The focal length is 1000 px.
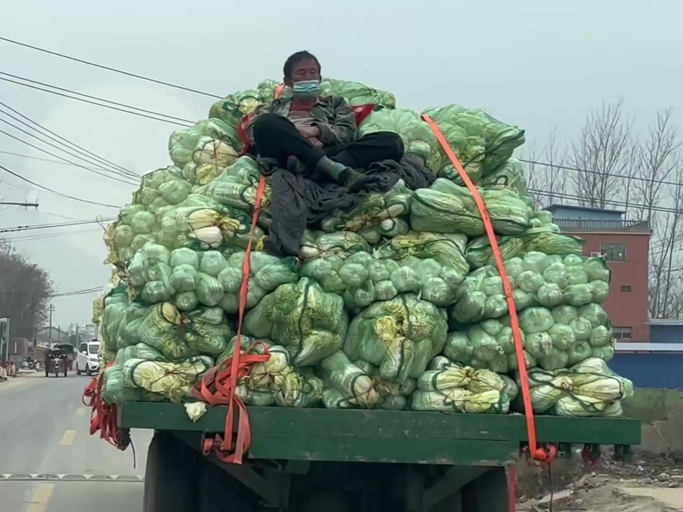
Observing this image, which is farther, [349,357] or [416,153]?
[416,153]

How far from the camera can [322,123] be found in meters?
5.49

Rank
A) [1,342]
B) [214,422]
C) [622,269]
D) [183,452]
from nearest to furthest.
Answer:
[214,422]
[183,452]
[622,269]
[1,342]

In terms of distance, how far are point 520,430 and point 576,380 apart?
357 millimetres

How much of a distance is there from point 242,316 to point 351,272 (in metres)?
0.51

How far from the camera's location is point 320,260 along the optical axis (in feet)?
14.5

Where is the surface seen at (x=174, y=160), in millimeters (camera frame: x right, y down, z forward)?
(-958, -545, 5695)

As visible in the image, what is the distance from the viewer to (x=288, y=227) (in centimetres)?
459

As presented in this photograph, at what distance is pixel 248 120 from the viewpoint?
5.68m

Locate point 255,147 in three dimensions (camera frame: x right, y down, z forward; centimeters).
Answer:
(-47, -59, 541)

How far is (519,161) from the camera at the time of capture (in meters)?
5.90

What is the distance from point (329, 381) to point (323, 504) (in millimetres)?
1214

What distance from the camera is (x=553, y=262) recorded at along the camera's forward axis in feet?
14.9

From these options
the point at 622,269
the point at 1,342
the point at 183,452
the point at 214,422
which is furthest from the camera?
the point at 1,342

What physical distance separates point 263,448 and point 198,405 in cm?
32

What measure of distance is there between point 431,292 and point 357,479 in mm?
1327

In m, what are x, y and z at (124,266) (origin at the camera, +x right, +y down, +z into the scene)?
(-1.21, 0.06, 5.51)

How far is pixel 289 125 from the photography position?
16.6 ft

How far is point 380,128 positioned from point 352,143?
47 centimetres

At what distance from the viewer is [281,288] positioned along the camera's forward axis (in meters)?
4.33

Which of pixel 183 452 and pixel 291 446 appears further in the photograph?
pixel 183 452

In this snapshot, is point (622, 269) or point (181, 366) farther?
point (622, 269)

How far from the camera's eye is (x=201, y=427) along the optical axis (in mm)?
4058
